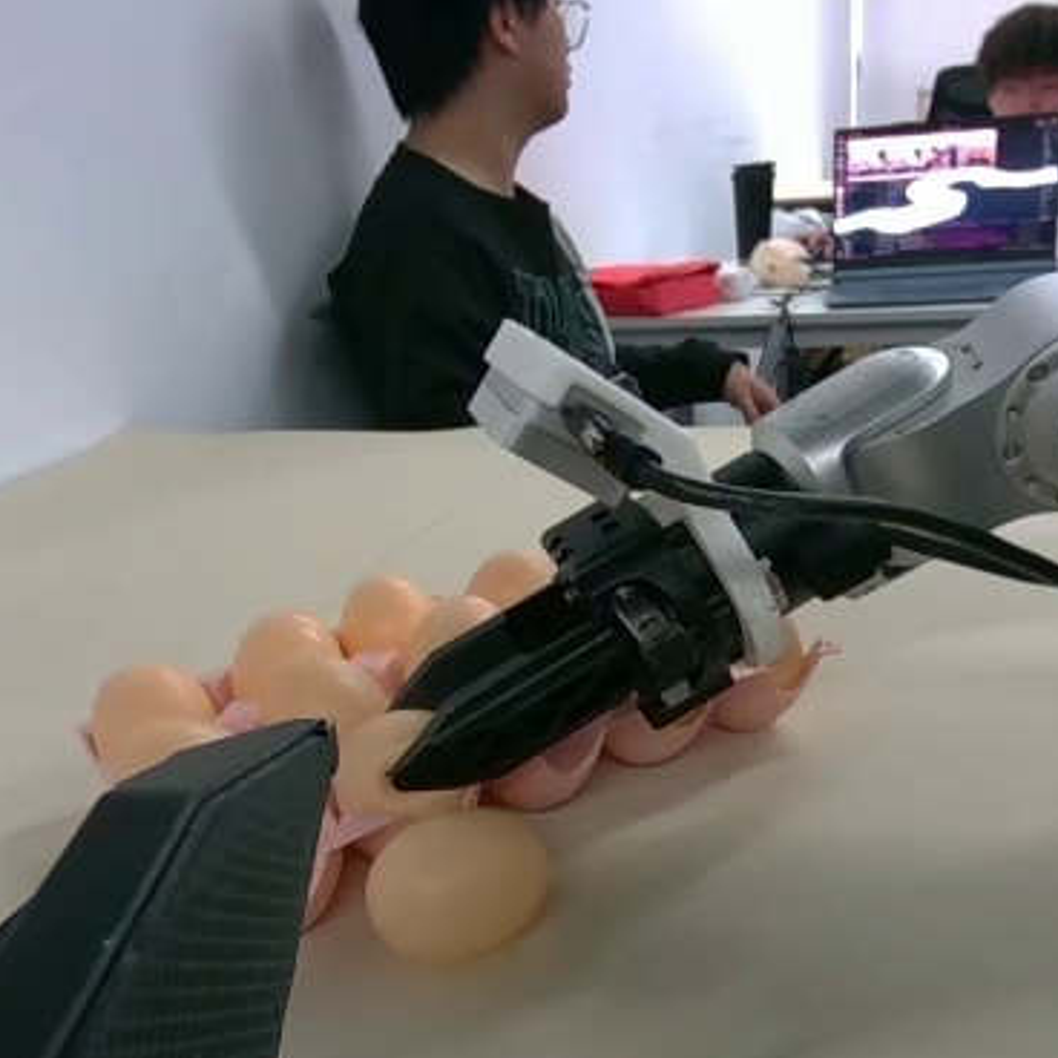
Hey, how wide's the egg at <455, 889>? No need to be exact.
The egg at <455, 889>: about 49 millimetres.
